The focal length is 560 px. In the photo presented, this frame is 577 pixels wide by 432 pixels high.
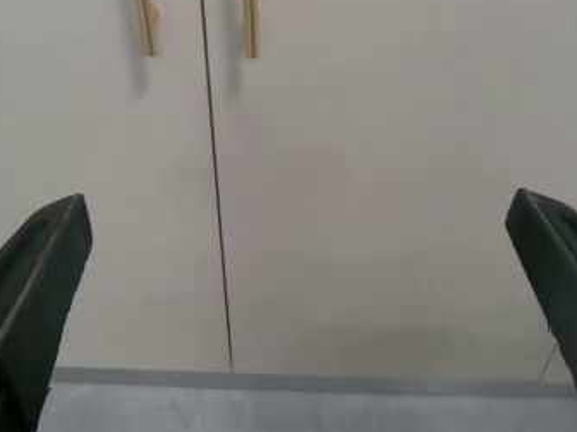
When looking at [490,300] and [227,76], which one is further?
[490,300]

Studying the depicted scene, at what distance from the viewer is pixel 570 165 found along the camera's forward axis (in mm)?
548

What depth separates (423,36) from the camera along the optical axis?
47.1cm

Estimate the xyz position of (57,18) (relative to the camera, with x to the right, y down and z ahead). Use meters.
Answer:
(-0.195, -0.167, 0.468)

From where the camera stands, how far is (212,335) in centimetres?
72.8

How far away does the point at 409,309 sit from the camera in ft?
2.251

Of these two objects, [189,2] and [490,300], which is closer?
[189,2]

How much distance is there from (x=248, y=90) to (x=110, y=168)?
0.554 ft

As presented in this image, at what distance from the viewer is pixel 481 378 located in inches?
30.70

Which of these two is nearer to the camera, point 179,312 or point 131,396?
point 179,312

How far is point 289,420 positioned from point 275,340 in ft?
0.481

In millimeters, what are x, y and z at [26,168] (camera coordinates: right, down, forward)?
(-271, -49, 568)

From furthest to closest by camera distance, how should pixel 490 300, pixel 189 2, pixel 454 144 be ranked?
1. pixel 490 300
2. pixel 454 144
3. pixel 189 2

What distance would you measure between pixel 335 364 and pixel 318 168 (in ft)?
1.065

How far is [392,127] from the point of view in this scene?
52.7 centimetres

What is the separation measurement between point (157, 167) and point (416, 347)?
41.1cm

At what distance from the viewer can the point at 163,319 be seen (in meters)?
0.714

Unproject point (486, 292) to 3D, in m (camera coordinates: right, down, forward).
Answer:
(0.231, 0.090, 0.665)

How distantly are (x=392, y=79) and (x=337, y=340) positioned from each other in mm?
366

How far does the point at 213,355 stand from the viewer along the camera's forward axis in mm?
759

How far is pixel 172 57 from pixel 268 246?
233mm

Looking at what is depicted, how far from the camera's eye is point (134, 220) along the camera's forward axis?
606 millimetres

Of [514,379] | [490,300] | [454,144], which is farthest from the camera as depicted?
[514,379]
